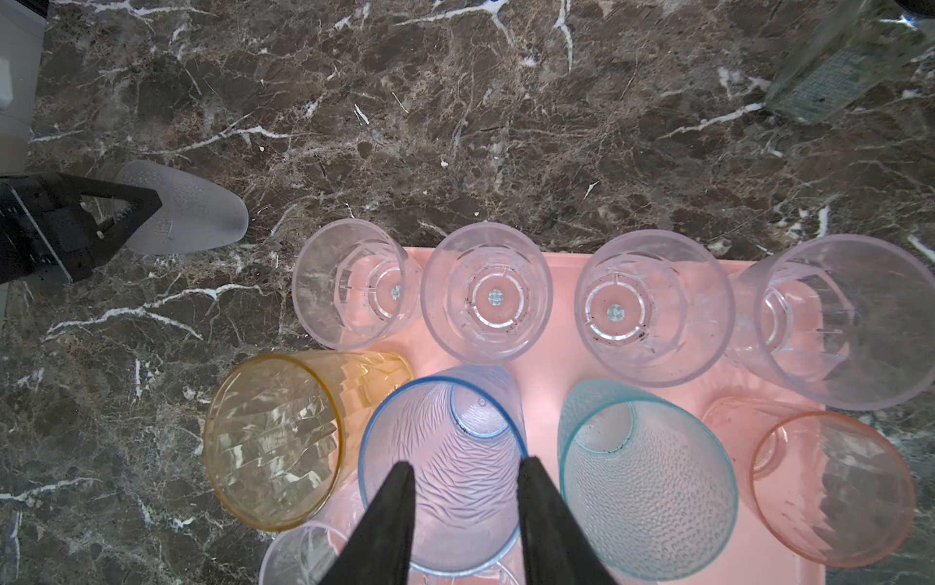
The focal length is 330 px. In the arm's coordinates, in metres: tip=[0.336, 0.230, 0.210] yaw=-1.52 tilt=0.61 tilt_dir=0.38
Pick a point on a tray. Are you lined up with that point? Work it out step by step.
Tray: pixel (556, 364)
Spot straight below the gripper: (514, 376)
Error right in the image ≈ 0.037 m
Error up in the image ≈ 0.009 m
Image right, in the arm's axes = (cos(yaw), sin(yaw)) = (cos(-1.52), sin(-1.52)) = (0.051, -0.999)
Image up, in the arm's axes = (-sin(yaw), cos(yaw)) = (0.999, 0.051)
Move = error right × image right + error up × image up = 0.037 × (0.051, -0.999) + 0.009 × (0.999, 0.051) = (0.011, -0.037) m
Target = tip + move = (0.336, 0.230) + (0.011, -0.037) = (0.347, 0.193) m
Length of the move = √(0.011² + (-0.037)²) = 0.039 m
Lined up (within 0.02 m)? 0.039 ≥ 0.02, so no
